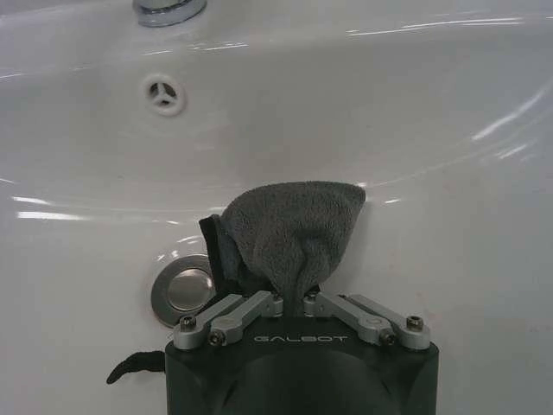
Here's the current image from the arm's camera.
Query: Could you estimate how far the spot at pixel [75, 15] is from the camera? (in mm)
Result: 215
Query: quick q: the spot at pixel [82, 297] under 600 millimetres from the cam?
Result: yep
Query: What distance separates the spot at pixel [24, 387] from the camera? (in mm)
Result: 244
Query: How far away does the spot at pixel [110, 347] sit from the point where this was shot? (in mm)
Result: 248
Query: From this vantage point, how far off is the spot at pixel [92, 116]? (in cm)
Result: 23.7
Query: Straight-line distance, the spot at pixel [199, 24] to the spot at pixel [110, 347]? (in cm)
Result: 23.4
